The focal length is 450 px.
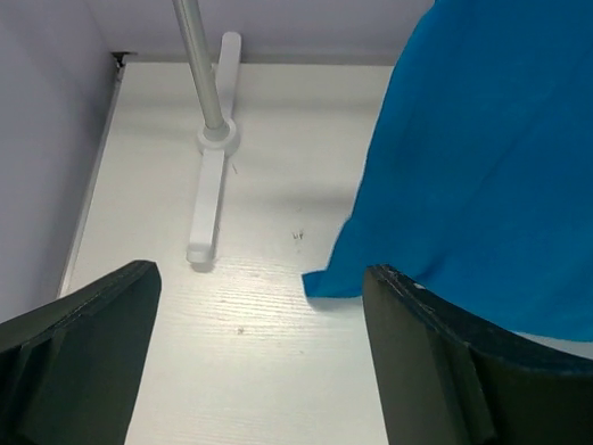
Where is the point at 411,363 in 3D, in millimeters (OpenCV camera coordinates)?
(25, 31, 100)

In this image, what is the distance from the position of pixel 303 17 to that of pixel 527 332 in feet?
1.674

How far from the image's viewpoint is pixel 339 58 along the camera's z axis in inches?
27.95

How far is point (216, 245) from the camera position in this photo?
565 millimetres

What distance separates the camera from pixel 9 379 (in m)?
0.065

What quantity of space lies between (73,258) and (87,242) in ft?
0.087

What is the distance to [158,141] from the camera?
63.2 cm

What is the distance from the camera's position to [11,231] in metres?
0.484

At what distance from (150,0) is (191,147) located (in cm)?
22.3

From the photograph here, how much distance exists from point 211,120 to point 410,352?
0.517m

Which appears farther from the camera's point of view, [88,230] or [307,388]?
[88,230]

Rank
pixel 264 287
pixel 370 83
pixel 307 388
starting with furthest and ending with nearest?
pixel 370 83 → pixel 264 287 → pixel 307 388

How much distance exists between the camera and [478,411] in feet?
0.223

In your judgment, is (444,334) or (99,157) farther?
(99,157)

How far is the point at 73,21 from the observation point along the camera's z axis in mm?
595

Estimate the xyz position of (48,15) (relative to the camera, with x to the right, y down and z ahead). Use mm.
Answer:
(-309, -258, 533)

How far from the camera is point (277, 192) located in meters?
0.596

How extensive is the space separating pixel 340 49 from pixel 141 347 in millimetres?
663

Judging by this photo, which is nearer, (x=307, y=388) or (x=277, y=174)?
(x=307, y=388)

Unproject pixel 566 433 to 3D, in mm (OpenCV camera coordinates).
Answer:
(32, 25, 53)

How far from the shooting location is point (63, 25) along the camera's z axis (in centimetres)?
56.9

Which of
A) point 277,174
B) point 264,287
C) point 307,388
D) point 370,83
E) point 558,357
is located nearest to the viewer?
point 558,357

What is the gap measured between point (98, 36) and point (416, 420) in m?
0.741
